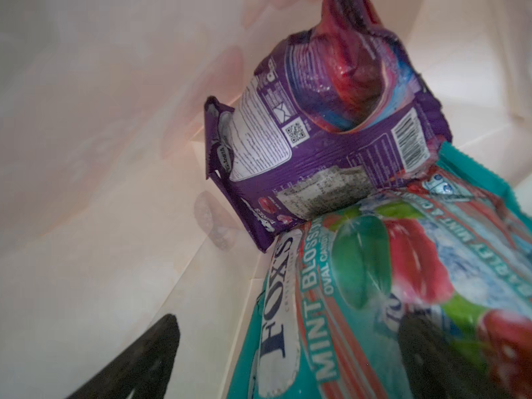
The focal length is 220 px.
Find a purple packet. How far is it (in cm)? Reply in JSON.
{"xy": [334, 138], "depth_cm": 11.8}
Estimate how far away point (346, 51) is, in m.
0.105
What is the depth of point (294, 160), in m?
0.126
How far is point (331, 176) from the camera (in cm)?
12.8
